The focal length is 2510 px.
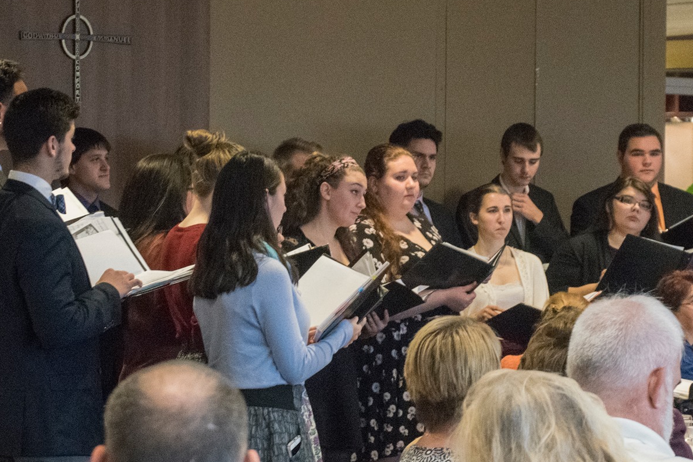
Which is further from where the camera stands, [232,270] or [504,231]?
[504,231]

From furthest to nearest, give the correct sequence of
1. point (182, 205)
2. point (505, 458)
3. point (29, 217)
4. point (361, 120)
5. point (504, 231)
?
point (361, 120) → point (504, 231) → point (182, 205) → point (29, 217) → point (505, 458)

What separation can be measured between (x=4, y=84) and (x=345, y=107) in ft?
17.4

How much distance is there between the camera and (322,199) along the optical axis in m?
9.19

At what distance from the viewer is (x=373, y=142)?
13.3 m

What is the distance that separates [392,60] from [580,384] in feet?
28.2

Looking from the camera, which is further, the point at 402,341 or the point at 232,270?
the point at 402,341

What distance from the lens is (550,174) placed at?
14332mm

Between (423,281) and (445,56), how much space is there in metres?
5.03

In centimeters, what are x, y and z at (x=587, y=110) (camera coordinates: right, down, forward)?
(140, -70, 1457)

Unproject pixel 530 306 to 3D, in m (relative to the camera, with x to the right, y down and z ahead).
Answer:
(0.69, 0.29, 9.42)

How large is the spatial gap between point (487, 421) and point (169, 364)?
0.83 meters

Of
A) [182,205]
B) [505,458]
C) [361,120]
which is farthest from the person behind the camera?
[361,120]

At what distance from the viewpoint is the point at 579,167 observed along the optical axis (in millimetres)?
14521

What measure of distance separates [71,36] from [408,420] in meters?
3.36

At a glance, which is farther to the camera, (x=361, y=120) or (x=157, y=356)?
(x=361, y=120)

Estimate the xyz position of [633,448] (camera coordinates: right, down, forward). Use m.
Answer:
(0.52, 0.40, 4.58)

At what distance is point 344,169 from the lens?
906 cm

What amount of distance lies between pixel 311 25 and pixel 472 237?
54.0 inches

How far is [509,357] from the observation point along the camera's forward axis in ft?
29.0

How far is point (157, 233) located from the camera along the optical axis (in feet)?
29.9

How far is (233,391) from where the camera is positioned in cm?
326

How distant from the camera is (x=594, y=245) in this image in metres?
11.8
